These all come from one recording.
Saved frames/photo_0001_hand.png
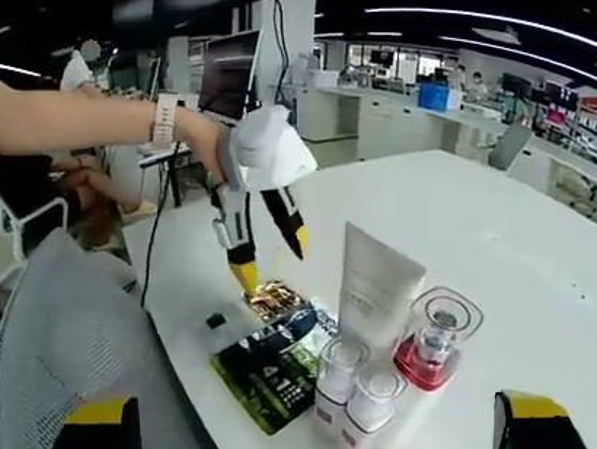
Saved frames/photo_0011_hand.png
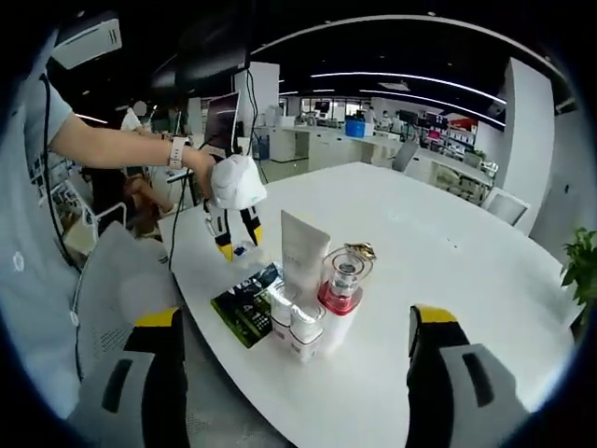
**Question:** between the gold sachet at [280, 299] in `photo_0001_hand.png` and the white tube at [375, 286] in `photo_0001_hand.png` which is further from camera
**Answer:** The gold sachet.

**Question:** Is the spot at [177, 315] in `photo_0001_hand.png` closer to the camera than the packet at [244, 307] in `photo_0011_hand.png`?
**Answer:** No.

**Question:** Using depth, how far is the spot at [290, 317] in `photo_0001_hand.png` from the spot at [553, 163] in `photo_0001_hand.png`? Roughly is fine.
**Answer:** Roughly 234 cm.

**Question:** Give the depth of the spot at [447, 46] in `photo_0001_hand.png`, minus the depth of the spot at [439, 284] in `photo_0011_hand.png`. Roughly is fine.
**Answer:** 419 cm.

